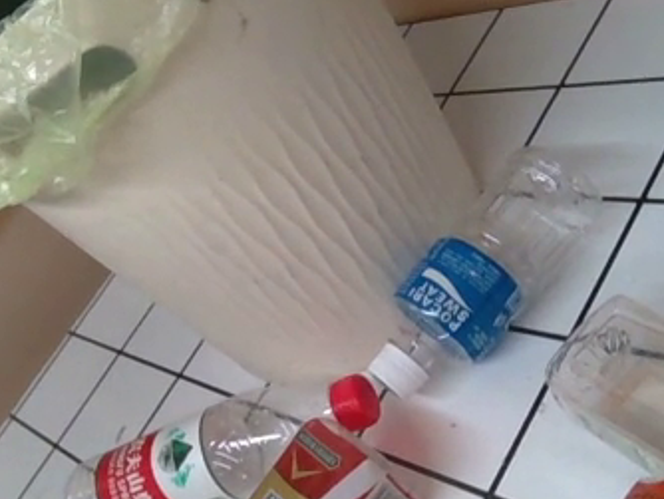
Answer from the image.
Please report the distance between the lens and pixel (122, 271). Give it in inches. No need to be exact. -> About 18 in
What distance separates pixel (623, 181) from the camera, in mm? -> About 498 mm
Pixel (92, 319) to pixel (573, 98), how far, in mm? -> About 477 mm
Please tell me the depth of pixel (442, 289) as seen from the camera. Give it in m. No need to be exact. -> About 0.43 m
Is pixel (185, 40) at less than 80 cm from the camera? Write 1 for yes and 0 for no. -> 1
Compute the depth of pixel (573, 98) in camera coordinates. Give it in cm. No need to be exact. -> About 57 cm
